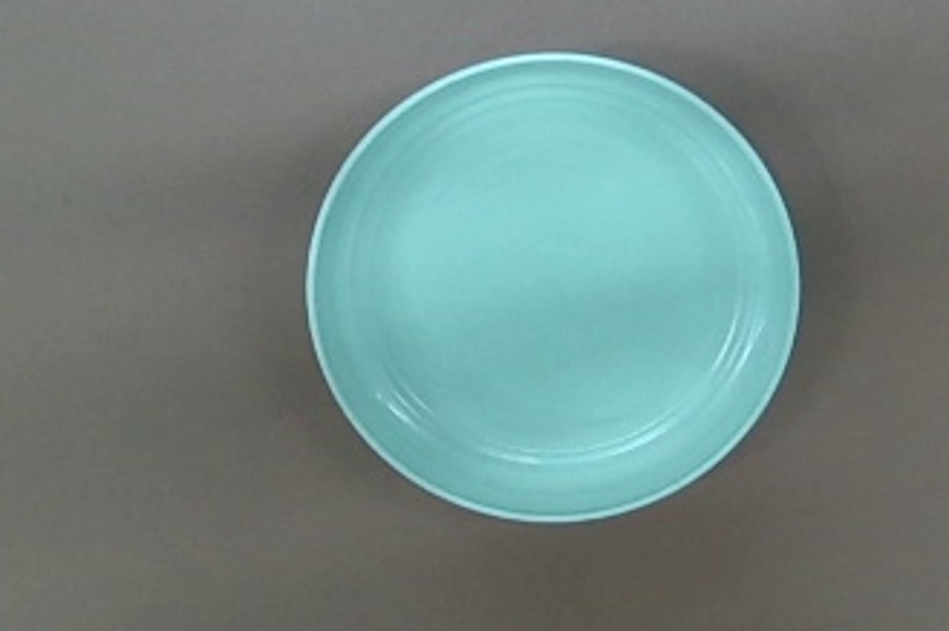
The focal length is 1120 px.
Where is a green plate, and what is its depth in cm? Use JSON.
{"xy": [552, 283], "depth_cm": 47.1}
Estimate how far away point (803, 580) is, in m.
0.518
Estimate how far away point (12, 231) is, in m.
0.461
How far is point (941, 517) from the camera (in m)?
0.512
